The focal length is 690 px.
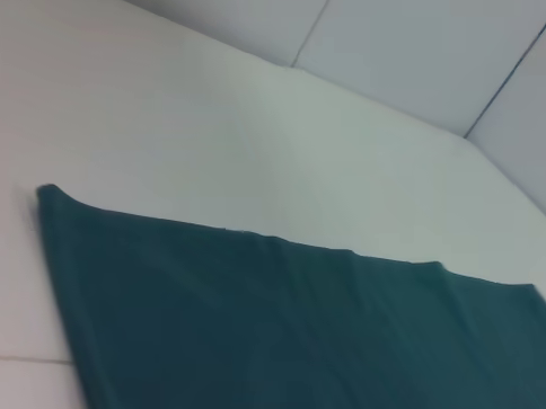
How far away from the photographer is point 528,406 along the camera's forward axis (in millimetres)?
527

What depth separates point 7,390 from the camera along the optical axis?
30.3 centimetres

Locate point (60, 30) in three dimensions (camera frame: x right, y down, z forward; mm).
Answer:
(-199, -163, 660)

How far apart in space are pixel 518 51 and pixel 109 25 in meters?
0.689

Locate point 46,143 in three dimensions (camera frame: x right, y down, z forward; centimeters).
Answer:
(-15.7, -4.2, 48.5)

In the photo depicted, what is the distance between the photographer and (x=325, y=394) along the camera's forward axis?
0.408 m

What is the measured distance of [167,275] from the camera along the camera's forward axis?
0.424 meters

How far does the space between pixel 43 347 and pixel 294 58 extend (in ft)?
2.330

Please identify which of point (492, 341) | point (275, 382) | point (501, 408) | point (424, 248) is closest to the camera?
point (275, 382)

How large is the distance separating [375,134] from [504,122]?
330mm

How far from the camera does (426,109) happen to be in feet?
3.695

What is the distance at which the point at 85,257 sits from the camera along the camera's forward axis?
0.401m

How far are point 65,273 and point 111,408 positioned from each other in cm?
9.1

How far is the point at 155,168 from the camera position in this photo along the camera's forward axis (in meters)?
0.534

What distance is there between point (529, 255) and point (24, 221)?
64.5cm

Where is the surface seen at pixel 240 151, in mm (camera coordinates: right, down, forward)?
(-30, -50, 645)

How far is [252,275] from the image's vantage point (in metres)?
0.473

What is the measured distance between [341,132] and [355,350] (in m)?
0.439

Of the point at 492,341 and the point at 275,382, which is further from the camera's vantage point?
the point at 492,341

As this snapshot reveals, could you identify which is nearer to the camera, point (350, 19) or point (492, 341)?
point (492, 341)

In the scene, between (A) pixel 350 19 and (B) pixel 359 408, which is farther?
(A) pixel 350 19

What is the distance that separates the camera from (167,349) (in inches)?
14.59

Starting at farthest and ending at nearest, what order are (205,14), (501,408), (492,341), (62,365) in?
(205,14), (492,341), (501,408), (62,365)
